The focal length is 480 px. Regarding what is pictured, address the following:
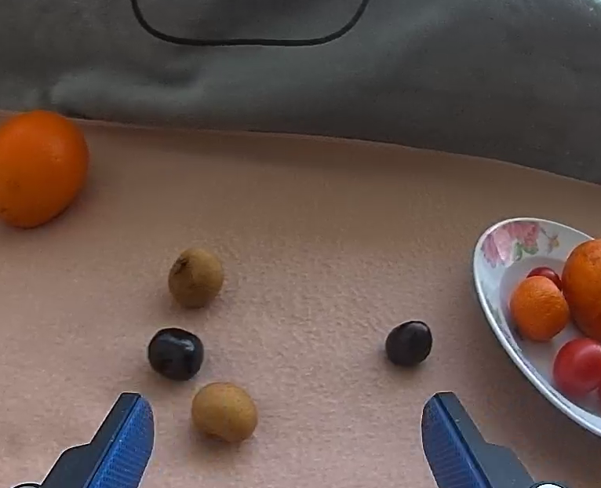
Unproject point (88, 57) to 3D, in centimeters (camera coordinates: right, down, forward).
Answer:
(-15.1, -13.7, 30.6)

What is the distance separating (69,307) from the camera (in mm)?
217

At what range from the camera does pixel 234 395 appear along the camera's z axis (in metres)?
0.181

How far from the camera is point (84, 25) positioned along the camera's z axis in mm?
287

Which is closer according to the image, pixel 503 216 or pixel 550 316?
pixel 550 316

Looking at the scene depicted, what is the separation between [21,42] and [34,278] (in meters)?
0.188

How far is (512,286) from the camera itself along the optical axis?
278 mm

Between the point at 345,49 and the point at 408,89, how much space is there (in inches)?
2.11

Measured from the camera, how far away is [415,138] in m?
0.361

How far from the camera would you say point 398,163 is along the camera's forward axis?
14.53 inches

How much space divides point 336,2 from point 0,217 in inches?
9.99

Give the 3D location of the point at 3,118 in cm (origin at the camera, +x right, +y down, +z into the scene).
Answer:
(-21.5, -9.5, 29.6)

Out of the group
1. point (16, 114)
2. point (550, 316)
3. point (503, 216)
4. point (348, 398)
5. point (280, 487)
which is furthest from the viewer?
point (503, 216)

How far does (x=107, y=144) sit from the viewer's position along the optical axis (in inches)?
12.71

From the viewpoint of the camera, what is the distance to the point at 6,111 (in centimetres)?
30.8

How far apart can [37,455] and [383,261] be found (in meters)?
0.215

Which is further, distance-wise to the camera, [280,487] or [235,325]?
[235,325]
